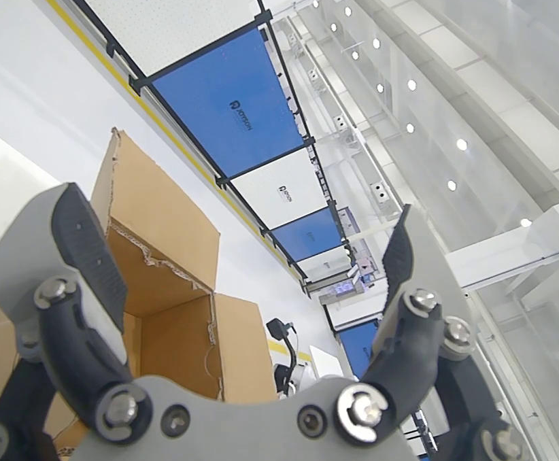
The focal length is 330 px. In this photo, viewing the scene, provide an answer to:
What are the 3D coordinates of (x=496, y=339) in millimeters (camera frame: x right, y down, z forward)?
(4953, 2490, 8053)

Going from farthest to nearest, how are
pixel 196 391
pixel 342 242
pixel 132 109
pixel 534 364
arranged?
pixel 534 364 > pixel 342 242 > pixel 132 109 > pixel 196 391

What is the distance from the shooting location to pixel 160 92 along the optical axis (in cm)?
237.7

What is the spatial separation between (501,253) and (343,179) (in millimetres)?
3409

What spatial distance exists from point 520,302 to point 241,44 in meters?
9.022

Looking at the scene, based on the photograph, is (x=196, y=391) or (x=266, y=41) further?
(x=266, y=41)

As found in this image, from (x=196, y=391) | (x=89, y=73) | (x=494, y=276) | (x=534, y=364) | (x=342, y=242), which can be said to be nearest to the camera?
(x=196, y=391)

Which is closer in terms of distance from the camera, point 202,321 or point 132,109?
point 202,321

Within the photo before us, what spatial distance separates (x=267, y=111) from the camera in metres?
2.867

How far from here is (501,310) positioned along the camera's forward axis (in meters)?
8.257

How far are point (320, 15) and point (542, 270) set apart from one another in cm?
869.5

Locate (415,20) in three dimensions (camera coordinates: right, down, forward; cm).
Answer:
(334.3, -509.8, 760.0)

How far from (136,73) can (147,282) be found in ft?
7.422

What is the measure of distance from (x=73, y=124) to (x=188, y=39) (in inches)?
43.80

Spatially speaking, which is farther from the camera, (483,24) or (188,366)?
(483,24)

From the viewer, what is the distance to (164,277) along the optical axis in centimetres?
50.3

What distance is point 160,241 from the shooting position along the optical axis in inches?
18.11

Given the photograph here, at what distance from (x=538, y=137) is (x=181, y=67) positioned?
286.47 inches

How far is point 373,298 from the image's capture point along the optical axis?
7.208 meters

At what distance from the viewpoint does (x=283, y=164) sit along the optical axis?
352.3 centimetres

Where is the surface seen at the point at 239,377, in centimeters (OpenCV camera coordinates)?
(-6.7, 24.0, 55.6)

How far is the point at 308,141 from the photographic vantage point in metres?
3.346

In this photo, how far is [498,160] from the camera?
23.982ft
